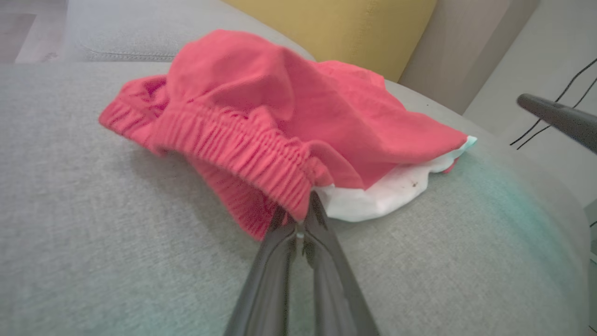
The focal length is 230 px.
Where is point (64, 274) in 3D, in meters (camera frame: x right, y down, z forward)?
(-0.086, 0.035, 0.079)

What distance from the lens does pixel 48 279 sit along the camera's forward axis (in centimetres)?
7.6

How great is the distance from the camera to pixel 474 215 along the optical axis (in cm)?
19.5

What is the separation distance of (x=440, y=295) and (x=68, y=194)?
0.650ft

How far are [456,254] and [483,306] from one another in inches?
1.32

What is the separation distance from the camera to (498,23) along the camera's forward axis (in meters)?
0.608

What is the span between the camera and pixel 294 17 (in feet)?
2.372

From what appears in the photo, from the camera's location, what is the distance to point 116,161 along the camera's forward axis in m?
0.122

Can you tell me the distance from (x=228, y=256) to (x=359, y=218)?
0.078 m

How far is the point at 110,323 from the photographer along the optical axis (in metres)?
0.074

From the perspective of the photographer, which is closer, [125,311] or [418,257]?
[125,311]

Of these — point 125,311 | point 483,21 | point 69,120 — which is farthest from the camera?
point 483,21

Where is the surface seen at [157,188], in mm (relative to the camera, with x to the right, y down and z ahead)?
(-72, 5, 116)

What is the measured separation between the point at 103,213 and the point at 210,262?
0.174 feet

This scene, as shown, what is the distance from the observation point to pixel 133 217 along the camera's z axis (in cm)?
10.2

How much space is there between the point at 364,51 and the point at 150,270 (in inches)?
28.52

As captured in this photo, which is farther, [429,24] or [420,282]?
[429,24]

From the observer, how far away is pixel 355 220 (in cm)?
13.9

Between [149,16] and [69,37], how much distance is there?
0.154 m

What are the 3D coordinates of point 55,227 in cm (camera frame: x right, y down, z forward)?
(-10.0, 2.0, 8.9)

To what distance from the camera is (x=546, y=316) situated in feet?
0.462

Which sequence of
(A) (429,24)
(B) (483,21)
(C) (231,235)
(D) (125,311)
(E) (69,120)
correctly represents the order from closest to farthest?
(D) (125,311) < (C) (231,235) < (E) (69,120) < (B) (483,21) < (A) (429,24)

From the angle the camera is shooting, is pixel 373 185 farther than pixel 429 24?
No
